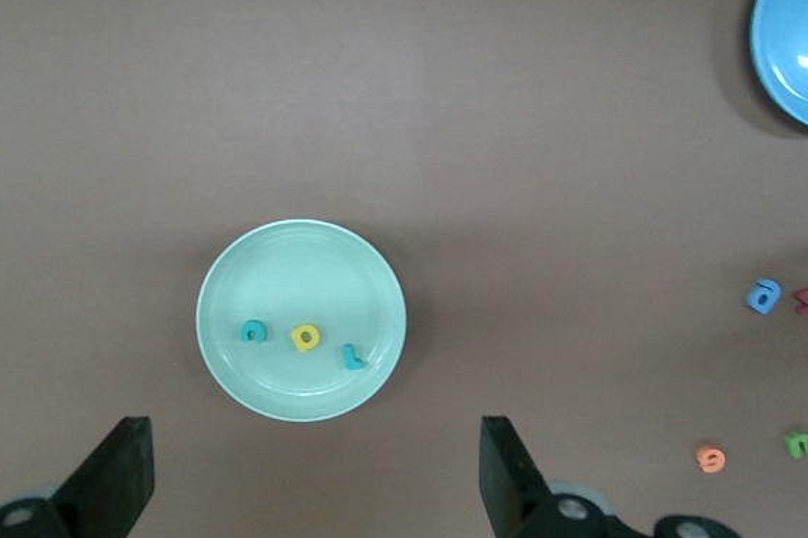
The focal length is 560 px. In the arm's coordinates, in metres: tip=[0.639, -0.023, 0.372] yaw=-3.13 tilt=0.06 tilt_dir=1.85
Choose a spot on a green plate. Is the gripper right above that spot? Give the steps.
Green plate: pixel (299, 270)
Going straight down, the gripper lands at: (336, 230)
Gap right in the image: about -0.037 m
Gap up in the image: about -0.042 m
Image right, in the arm's axes = (cos(yaw), sin(yaw)) = (cos(-3.13), sin(-3.13)) = (-1.000, -0.012)
Image up, in the arm's axes = (-sin(yaw), cos(yaw)) = (0.012, -1.000)
Move = gap right * image right + gap up * image up = -0.037 * (-1.000, -0.012) + (-0.042) * (0.012, -1.000) = (0.036, 0.042) m
Target = tip + move = (0.639, -0.023) + (0.036, 0.042) = (0.675, 0.019) m
Length of the move = sqrt(0.036^2 + 0.042^2) = 0.055 m
Lined up (within 0.02 m)? 0.055 >= 0.02, so no
